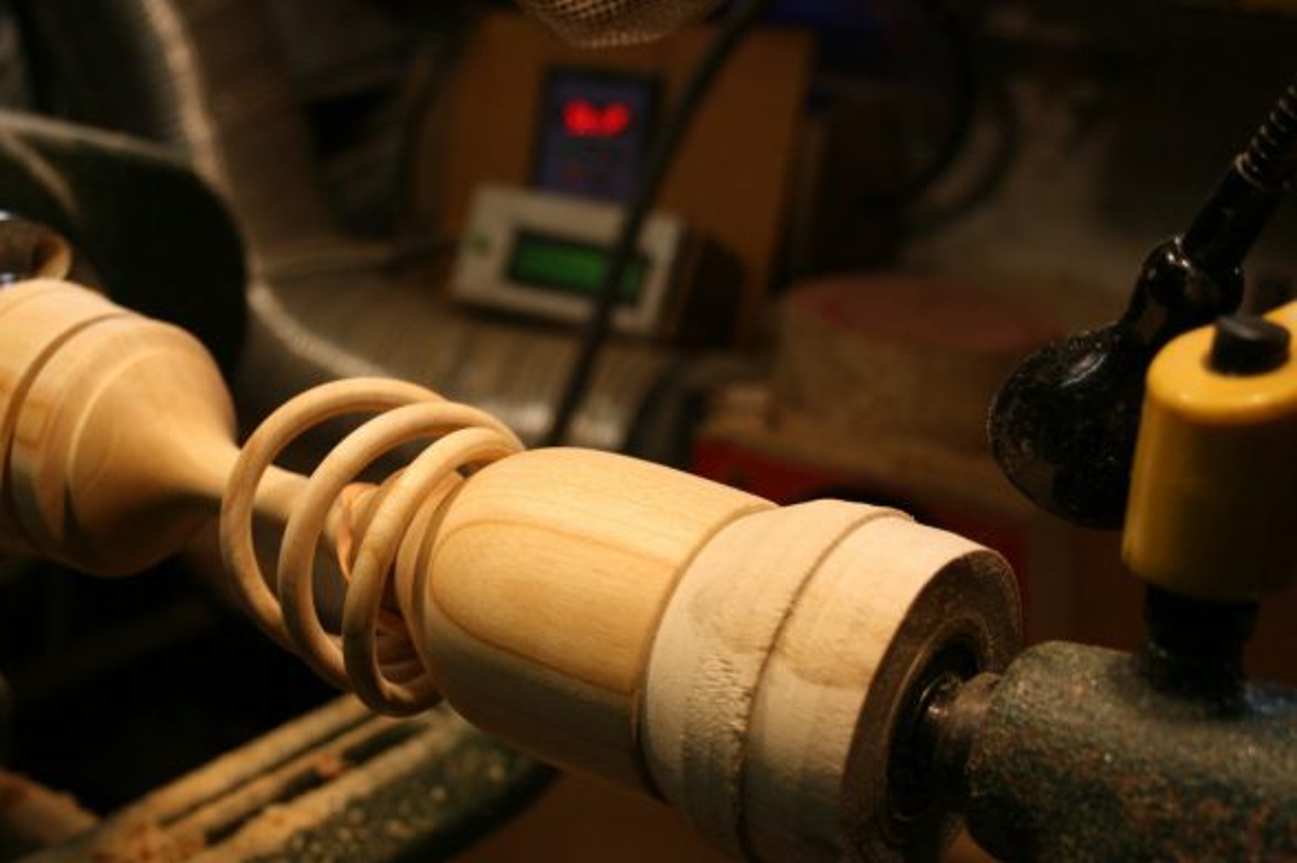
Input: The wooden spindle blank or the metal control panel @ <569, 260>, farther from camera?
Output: Of the wooden spindle blank and the metal control panel @ <569, 260>, the camera is farther from the metal control panel.
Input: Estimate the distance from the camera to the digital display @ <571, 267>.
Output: The image puts the digital display @ <571, 267> at a depth of 973 millimetres.
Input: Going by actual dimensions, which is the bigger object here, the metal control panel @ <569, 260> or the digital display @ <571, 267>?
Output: Physically, out of the digital display @ <571, 267> and the metal control panel @ <569, 260>, the larger is the metal control panel.
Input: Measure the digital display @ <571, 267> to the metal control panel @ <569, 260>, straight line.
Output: The metal control panel @ <569, 260> lies at a distance from the digital display @ <571, 267> of about 3 millimetres.
